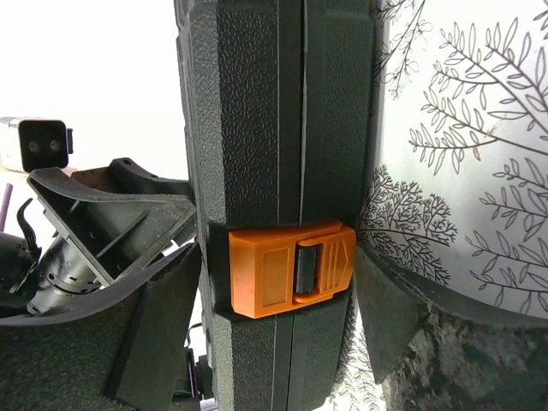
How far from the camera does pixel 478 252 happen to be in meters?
0.094

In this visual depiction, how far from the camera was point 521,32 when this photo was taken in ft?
0.252

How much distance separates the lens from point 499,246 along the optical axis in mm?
88

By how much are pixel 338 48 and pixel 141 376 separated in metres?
0.117

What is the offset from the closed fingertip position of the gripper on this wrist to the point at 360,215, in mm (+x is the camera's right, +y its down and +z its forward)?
(38, -16, 4)

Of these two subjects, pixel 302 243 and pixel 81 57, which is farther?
pixel 81 57

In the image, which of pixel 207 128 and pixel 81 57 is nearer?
pixel 207 128

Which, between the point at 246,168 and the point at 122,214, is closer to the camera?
the point at 246,168

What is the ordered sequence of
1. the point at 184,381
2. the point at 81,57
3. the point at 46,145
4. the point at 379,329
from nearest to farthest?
1. the point at 379,329
2. the point at 46,145
3. the point at 184,381
4. the point at 81,57

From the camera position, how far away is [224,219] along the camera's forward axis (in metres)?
0.122

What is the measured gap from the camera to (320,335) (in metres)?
0.156

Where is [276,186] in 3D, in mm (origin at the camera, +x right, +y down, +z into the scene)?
(0, -8, 123)

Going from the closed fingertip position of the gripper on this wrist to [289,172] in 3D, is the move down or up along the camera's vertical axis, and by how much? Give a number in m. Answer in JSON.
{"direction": "up", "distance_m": 0.032}

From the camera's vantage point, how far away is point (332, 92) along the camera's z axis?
0.388ft

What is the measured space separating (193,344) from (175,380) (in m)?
0.472

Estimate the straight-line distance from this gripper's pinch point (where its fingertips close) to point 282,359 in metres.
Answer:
0.050

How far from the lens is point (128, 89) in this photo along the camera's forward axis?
74.3 centimetres

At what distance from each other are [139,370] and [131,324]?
14mm

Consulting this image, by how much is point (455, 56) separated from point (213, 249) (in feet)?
0.334

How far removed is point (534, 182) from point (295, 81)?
0.074 metres

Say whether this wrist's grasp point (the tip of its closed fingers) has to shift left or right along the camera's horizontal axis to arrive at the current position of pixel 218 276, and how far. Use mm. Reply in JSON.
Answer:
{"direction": "left", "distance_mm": 23}

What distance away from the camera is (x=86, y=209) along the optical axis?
0.238 meters

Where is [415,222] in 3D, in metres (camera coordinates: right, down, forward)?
(0.049, 0.005, 0.117)

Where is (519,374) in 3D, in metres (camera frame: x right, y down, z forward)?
(0.037, 0.025, 0.051)

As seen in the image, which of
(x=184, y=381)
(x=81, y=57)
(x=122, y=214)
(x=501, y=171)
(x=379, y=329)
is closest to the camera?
(x=501, y=171)

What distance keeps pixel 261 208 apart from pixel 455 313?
0.241 ft

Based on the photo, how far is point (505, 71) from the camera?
0.265ft
